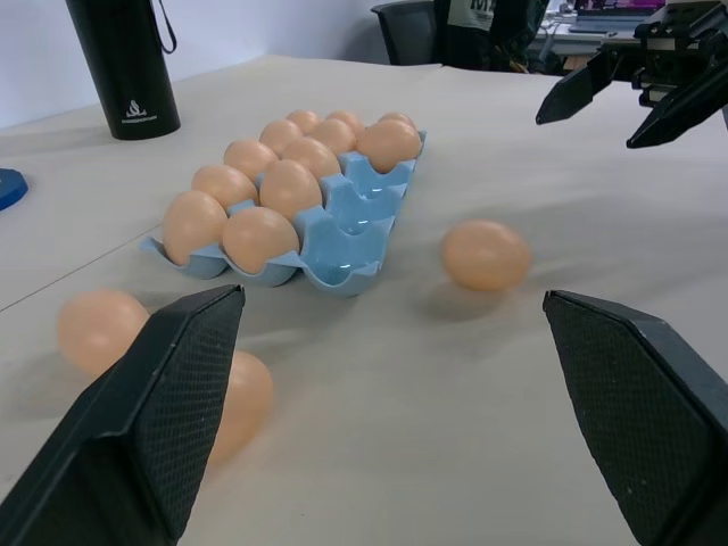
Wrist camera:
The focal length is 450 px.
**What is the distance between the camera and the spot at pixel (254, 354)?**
~217 mm

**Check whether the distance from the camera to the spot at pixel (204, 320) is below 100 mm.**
yes

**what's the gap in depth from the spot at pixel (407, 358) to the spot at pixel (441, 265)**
~65 mm

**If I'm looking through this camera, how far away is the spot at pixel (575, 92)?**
~316 mm

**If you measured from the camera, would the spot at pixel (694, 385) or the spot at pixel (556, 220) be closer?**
the spot at pixel (694, 385)

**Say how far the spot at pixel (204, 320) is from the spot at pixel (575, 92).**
~326 mm

